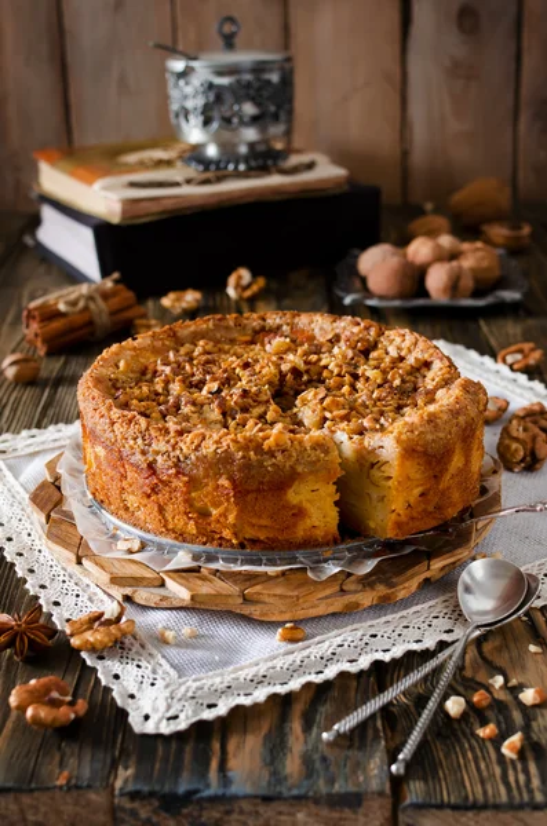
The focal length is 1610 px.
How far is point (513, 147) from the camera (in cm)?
143.4
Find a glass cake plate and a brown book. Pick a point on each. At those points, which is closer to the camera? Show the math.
Glass cake plate: at (270, 558), depth ≈ 73.2 cm
Brown book: at (167, 179), depth ≈ 117.6 cm
Compare the depths: 73.2 < 117.6
Closer to the camera: glass cake plate
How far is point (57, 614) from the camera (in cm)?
72.8
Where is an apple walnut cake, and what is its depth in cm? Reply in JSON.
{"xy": [280, 431], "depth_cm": 72.9}
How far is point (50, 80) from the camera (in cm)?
139.9
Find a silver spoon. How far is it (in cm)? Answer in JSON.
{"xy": [478, 607], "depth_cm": 71.9}
